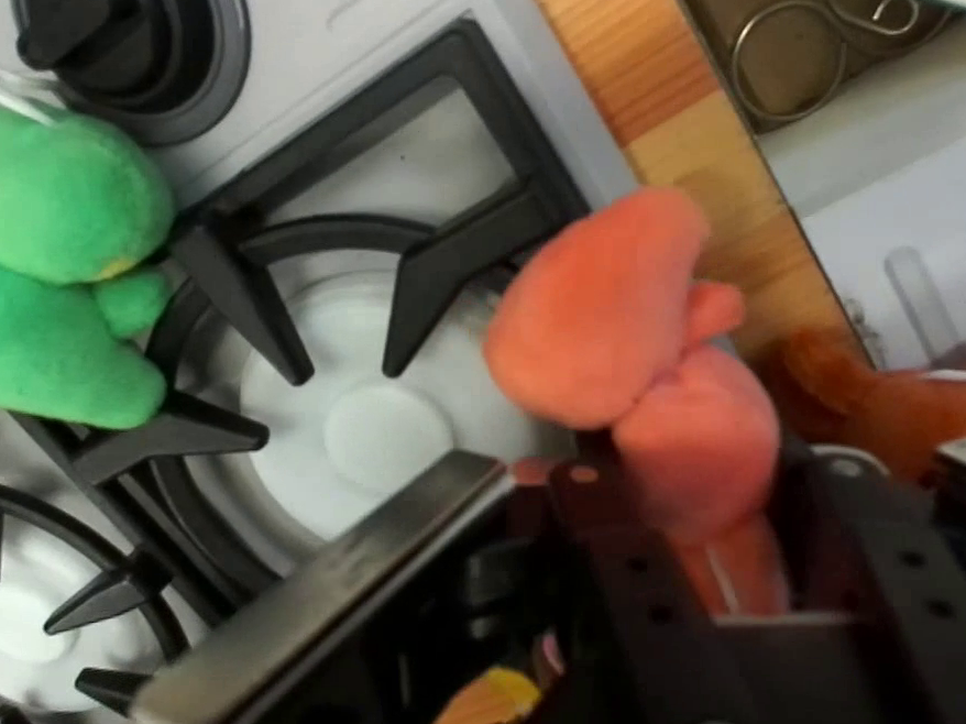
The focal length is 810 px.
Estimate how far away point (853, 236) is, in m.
0.177
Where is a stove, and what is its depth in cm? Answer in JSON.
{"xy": [343, 90], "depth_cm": 16.4}
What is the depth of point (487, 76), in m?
0.151
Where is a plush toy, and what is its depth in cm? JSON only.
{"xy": [35, 303], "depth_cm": 15.3}
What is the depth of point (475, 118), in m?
0.159
